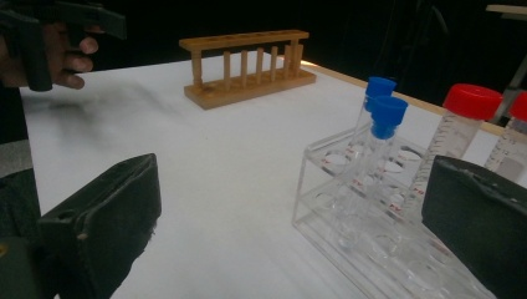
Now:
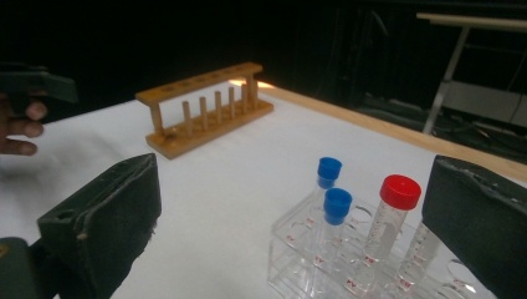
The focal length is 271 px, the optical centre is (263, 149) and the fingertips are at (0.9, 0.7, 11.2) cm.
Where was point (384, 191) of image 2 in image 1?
[452, 96]
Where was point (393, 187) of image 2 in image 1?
[465, 90]
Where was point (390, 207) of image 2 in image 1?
[459, 117]
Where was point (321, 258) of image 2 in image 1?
[360, 182]
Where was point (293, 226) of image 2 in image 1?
[330, 154]
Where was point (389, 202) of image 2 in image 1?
[458, 110]
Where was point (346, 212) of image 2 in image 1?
[399, 119]
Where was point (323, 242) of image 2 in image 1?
[365, 164]
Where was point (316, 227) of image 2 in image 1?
[356, 157]
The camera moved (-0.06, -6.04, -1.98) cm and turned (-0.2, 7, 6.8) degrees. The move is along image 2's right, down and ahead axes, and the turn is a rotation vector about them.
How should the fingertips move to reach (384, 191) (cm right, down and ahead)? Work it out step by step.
Match in image 1: (452, 96)
Lens distortion: small
With the camera's turn undone = (452, 96) rotated by (0.2, -7, -6.8) degrees = (400, 80)
Shift in y = 80 - 191 = -111 px
Pixels from centre = 80 - 149 = -69 px
Depth = (focal length * move down - pixels from centre * move ahead) / shift = (271 * (-6.04) - (-69) * (-1.98)) / (-111) = (-1636.84 - 136.62) / (-111) = -1773.46 / (-111) = 16.0 cm
Right of the camera = (x - centre x) * depth / focal length = (384 - 263) * 16.0 / 271 = 7.1 cm
Down from the camera = (y - centre y) * depth / focal length = (191 - 149) * 16.0 / 271 = 2.5 cm
Offset = (right, down, depth) - fingertips = (7.1, 2.5, 16.0) - (0.9, 0.7, 11.2) = (6.2, 1.8, 4.8) cm
Between the fingers? no
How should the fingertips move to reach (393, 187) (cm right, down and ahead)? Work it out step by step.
Match in image 1: (465, 90)
Lens distortion: small
With the camera's turn undone = (465, 90) rotated by (0.2, -7, -6.8) degrees = (410, 74)
Shift in y = 74 - 187 = -113 px
Pixels from centre = 74 - 149 = -75 px
Depth = (focal length * move down - pixels from centre * move ahead) / shift = (271 * (-6.04) - (-75) * (-1.98)) / (-113) = (-1636.84 - 148.5) / (-113) = -1785.34 / (-113) = 15.8 cm
Right of the camera = (x - centre x) * depth / focal length = (393 - 263) * 15.8 / 271 = 7.6 cm
Down from the camera = (y - centre y) * depth / focal length = (187 - 149) * 15.8 / 271 = 2.2 cm
Offset = (right, down, depth) - fingertips = (7.6, 2.2, 15.8) - (0.9, 0.7, 11.2) = (6.7, 1.5, 4.6) cm
Between the fingers? no
